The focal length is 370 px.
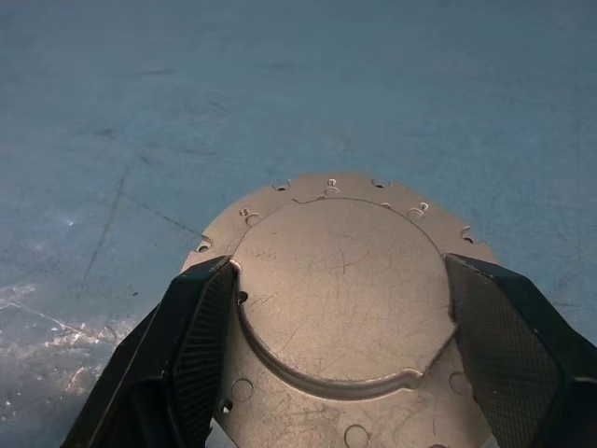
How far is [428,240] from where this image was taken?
0.10 m

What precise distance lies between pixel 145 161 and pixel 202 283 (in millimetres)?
152

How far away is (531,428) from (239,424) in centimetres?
5.6

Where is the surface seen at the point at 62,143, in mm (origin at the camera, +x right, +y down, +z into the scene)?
(-145, -51, 225)

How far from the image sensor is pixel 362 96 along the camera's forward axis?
0.716 feet

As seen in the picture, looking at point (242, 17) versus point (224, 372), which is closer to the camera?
point (224, 372)

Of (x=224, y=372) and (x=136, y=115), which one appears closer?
(x=224, y=372)

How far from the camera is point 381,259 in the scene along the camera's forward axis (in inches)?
3.93

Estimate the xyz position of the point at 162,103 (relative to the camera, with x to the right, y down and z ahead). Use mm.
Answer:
(-86, -79, 237)

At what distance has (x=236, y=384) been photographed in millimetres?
85

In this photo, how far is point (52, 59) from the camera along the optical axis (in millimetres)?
280

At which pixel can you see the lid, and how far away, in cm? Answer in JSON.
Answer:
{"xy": [340, 281], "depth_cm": 9.6}

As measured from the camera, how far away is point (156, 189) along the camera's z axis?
19.5 cm

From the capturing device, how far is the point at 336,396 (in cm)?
8.2

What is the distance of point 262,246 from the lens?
0.342ft

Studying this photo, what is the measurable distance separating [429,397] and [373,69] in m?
0.20

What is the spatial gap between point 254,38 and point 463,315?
0.25 m
